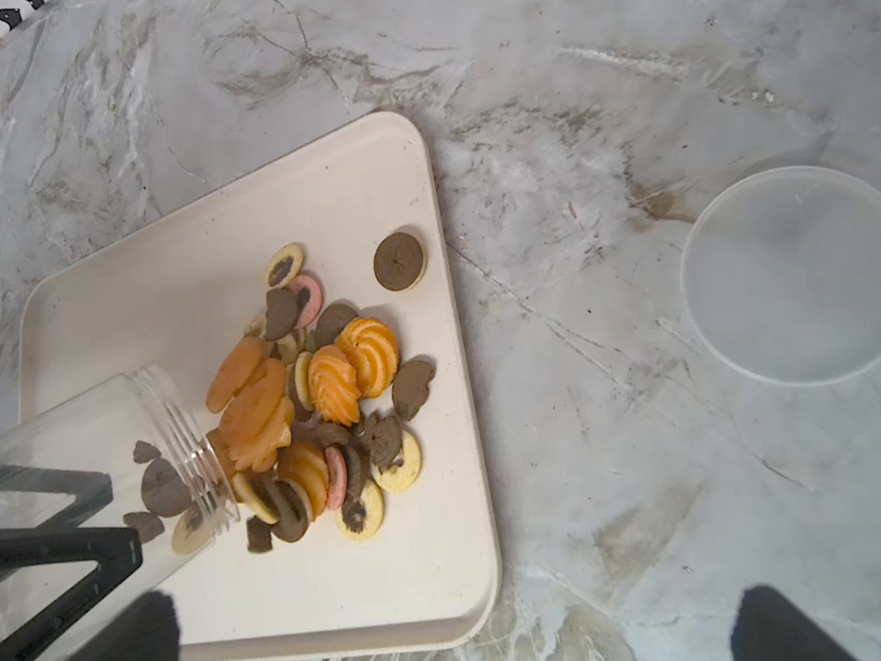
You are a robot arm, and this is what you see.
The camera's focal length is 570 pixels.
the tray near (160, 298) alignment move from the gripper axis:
22 cm left; 10 cm down.
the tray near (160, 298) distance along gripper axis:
30 cm.
